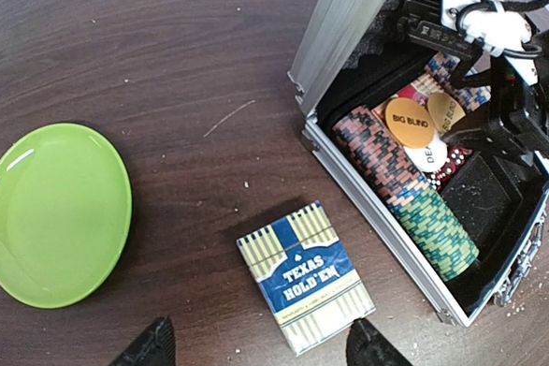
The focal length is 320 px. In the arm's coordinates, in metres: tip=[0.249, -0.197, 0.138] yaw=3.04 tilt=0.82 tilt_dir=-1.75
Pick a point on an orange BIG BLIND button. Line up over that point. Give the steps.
Orange BIG BLIND button: pixel (409, 121)
Where the gripper would land: (245, 314)
Gap right in the image: about 0.132 m
Gap up in the image: about 0.145 m
Image right, in the arm's axes = (cos(yaw), sin(yaw)) = (cos(3.04), sin(3.04)) = (-0.995, 0.101)
Image up, in the arm's axes = (-sin(yaw), cos(yaw)) = (-0.101, -0.995)
Move = gap right * image right + gap up * image up = 0.132 * (-0.995, 0.101) + 0.145 * (-0.101, -0.995) = (-0.146, -0.131) m
Goal = tip + move = (0.249, -0.197) + (-0.146, -0.131) = (0.103, -0.328) m
Distance to move = sqrt((-0.146)^2 + (-0.131)^2) = 0.196 m
Lined up before moving (within 0.02 m)? 0.196 >= 0.02, so no
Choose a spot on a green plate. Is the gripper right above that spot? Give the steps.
Green plate: pixel (55, 211)
Where the gripper would land: (245, 314)
Gap right in the image: about -0.159 m
Gap up in the image: about 0.068 m
Image right, in the arm's axes = (cos(yaw), sin(yaw)) = (cos(3.04), sin(3.04)) = (-0.995, 0.101)
Image up, in the arm's axes = (-sin(yaw), cos(yaw)) = (-0.101, -0.995)
Move = gap right * image right + gap up * image up = -0.159 * (-0.995, 0.101) + 0.068 * (-0.101, -0.995) = (0.151, -0.084) m
Goal = tip + move = (0.249, -0.197) + (0.151, -0.084) = (0.400, -0.281) m
Distance to move = sqrt(0.151^2 + (-0.084)^2) = 0.173 m
Lined up (within 0.02 m)? 0.173 >= 0.02, so no
